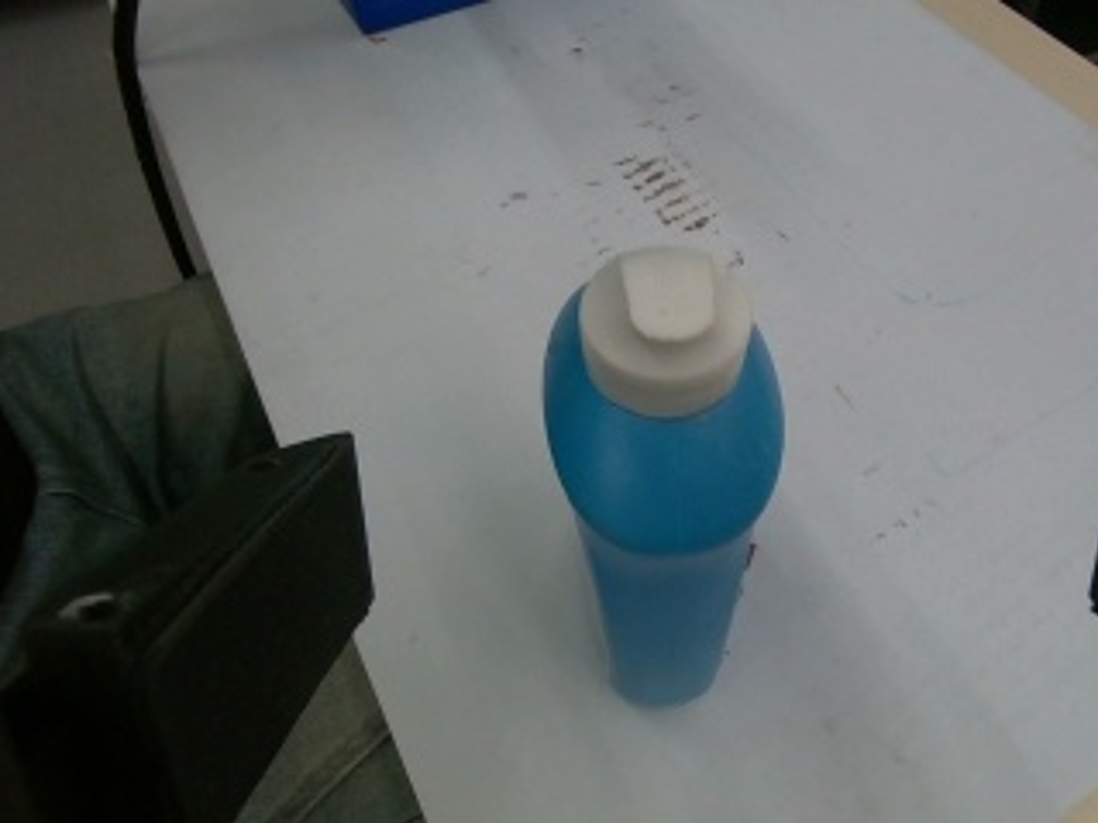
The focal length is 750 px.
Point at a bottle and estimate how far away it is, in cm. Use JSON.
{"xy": [672, 501], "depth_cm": 14.6}
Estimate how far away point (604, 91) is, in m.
0.477
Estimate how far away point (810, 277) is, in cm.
39.6
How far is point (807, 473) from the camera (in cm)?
33.4
